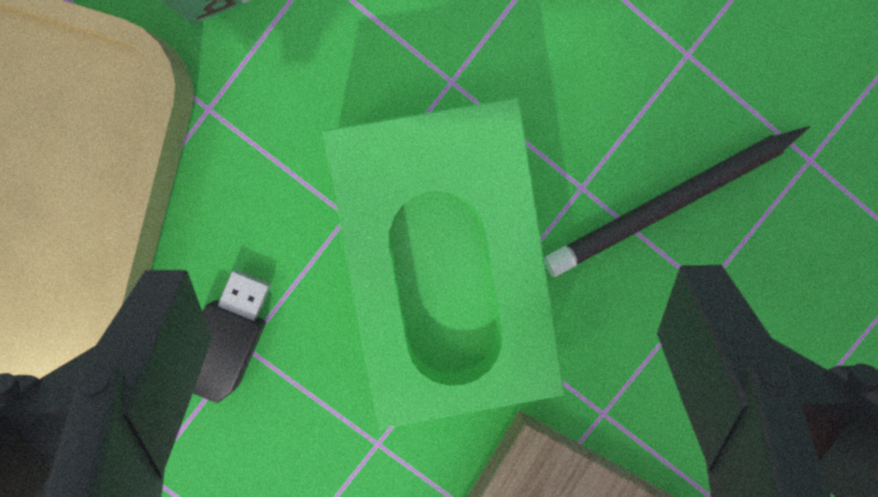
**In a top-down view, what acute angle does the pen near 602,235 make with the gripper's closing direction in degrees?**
28

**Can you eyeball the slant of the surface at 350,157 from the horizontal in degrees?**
0

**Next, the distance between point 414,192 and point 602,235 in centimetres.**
6.6

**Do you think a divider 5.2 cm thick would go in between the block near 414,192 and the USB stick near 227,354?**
nope

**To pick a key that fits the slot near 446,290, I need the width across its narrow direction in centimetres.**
2.7

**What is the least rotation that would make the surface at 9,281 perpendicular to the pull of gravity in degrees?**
0

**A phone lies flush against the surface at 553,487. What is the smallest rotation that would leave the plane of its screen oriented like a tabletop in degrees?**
0

